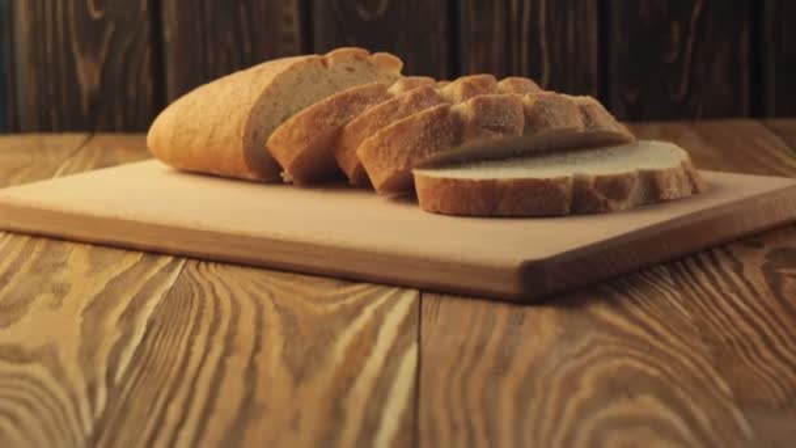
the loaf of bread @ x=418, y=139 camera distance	100.9 centimeters
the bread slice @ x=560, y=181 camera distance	96.5 centimeters
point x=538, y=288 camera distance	88.4 centimeters
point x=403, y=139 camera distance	100.8 centimeters
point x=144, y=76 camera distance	145.5 centimeters
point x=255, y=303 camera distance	89.4 centimeters
